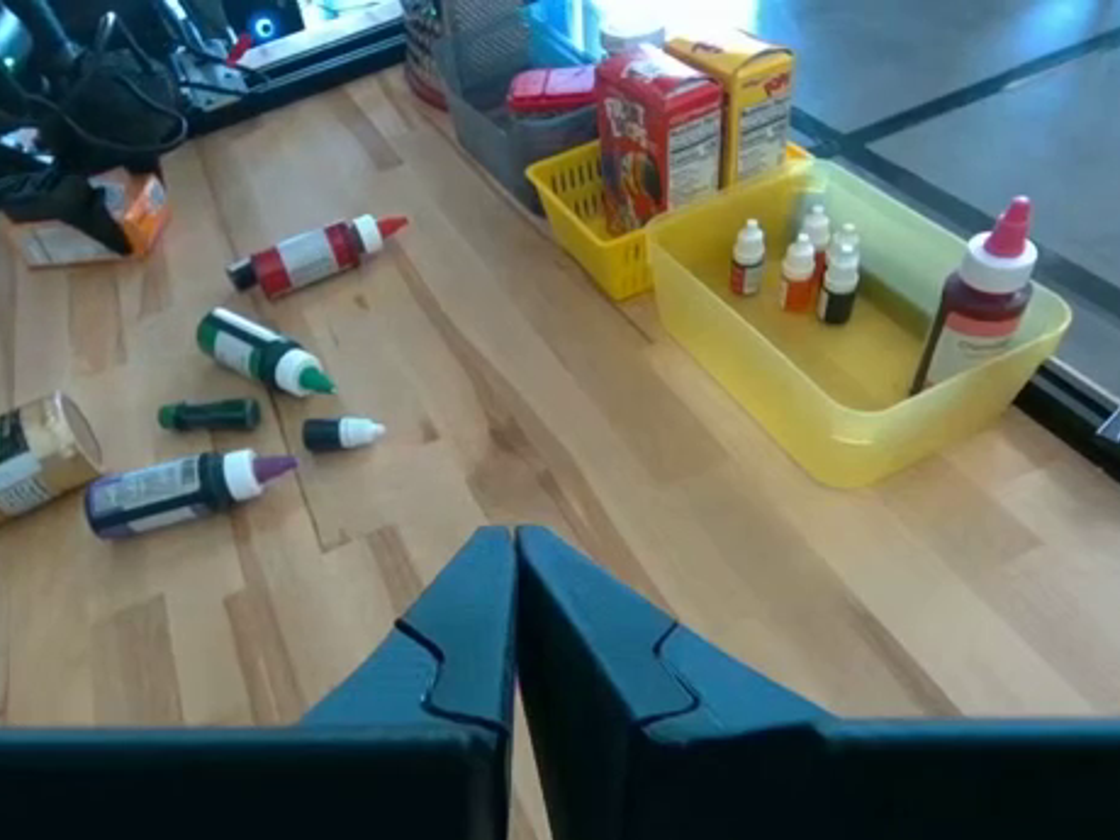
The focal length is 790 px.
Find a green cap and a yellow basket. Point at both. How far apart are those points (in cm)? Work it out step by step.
Green cap: at (317, 381), depth ≈ 49.0 cm
Yellow basket: at (760, 356), depth ≈ 38.6 cm
Difference in the image plane ≈ 23.4 cm
Depth difference = 49.0 − 38.6 = 10.4 cm
Total distance = √(difference in the image plane² + depth difference²) = √(23.4² + 10.4²) = 25.6 cm
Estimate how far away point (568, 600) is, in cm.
8.1
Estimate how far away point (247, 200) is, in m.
0.699
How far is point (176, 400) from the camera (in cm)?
53.3
